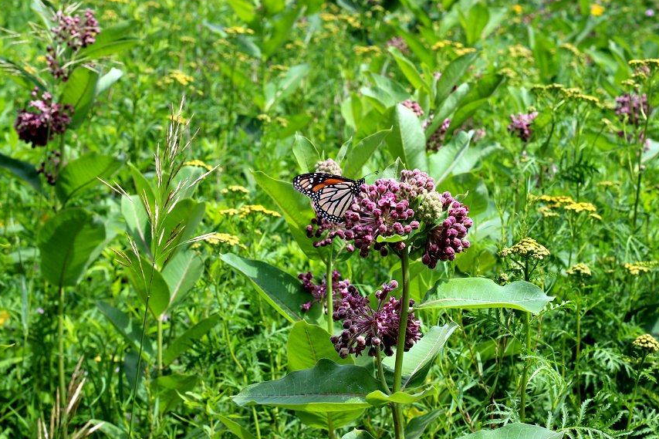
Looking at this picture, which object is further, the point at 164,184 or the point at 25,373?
the point at 25,373

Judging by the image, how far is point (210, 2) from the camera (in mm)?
7749

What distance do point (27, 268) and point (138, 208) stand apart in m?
1.12

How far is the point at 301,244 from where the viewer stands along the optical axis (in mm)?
2462

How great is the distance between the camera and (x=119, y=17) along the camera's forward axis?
6.39 meters

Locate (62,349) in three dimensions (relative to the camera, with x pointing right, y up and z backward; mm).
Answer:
(-1149, -562, -3228)

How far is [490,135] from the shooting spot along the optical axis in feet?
15.4

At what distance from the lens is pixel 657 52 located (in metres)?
6.20

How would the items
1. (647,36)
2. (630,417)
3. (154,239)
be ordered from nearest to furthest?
(154,239) < (630,417) < (647,36)

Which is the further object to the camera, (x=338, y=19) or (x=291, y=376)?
(x=338, y=19)

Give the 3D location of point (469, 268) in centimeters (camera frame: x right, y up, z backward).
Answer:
(52, -18, -276)

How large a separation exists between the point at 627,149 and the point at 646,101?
105 cm

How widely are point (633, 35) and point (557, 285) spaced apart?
683 cm

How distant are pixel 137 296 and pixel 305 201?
107 cm

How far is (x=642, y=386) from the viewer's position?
9.71 ft

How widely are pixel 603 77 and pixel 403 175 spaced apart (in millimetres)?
4099

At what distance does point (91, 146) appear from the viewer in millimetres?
4482

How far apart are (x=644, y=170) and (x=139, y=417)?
268cm

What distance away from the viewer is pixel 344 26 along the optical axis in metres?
6.48

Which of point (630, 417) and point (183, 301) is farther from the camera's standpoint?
point (183, 301)

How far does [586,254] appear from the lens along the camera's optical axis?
10.9 ft

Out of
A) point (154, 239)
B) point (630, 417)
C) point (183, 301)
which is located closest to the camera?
point (154, 239)

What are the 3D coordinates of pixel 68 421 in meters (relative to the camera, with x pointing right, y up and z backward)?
(-1.00, -0.77, -2.87)
